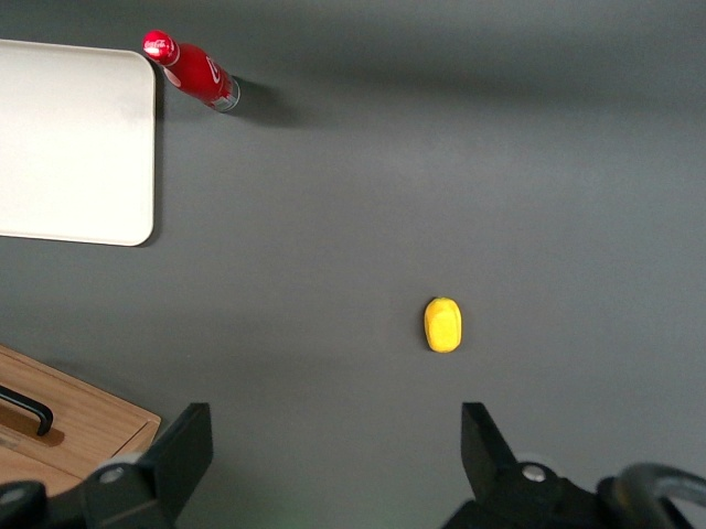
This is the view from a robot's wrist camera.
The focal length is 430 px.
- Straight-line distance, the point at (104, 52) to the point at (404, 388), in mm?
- They're about 640 millimeters apart.
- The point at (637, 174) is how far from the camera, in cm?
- Estimated at 60.3 centimeters.
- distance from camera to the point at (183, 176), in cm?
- It's roughly 60.1 centimeters from the lens.
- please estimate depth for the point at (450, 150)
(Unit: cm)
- It's roughly 59.7 centimeters from the lens.
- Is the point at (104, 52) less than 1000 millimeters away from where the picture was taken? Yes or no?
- yes
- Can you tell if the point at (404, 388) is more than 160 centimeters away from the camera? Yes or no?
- no
